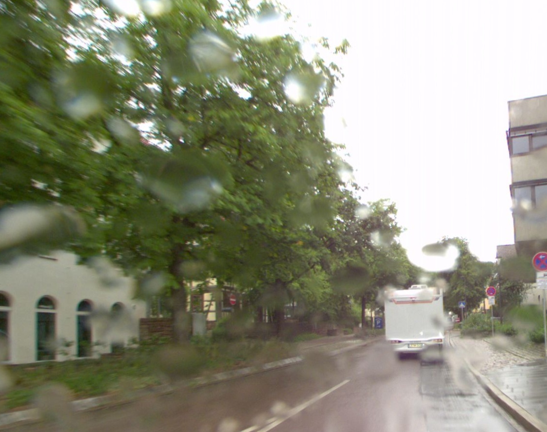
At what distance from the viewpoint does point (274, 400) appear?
8.60 metres

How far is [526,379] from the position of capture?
28.0 feet

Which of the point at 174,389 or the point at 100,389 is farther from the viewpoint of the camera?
the point at 174,389

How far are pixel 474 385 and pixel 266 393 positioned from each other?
4408 millimetres

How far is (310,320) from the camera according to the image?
41.7 m

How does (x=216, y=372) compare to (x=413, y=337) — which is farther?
(x=413, y=337)

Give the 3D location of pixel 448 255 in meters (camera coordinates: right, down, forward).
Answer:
(22.06, 4.38, 57.23)

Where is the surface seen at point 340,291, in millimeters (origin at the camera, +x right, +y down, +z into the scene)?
(5527, 5937, 38639)

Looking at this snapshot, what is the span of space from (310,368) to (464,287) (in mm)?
45008

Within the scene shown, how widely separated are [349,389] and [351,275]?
1134 inches

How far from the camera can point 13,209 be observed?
10.7 metres

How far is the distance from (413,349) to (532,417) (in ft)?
35.6

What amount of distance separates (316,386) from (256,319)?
31.6 meters

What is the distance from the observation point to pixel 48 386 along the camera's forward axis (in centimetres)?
1002

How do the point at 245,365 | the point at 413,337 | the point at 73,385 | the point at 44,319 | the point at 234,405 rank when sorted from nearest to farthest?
the point at 234,405 → the point at 73,385 → the point at 245,365 → the point at 413,337 → the point at 44,319

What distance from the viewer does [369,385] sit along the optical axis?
974 cm

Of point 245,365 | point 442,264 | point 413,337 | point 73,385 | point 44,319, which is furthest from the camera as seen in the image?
point 442,264

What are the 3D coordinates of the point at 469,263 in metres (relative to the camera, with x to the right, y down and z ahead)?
(24.88, 5.38, 56.72)

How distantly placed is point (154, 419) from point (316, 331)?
116 ft

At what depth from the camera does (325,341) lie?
32976 millimetres

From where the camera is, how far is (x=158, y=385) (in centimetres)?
1154

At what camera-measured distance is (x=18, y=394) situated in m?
9.34

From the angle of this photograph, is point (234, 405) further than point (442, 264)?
No
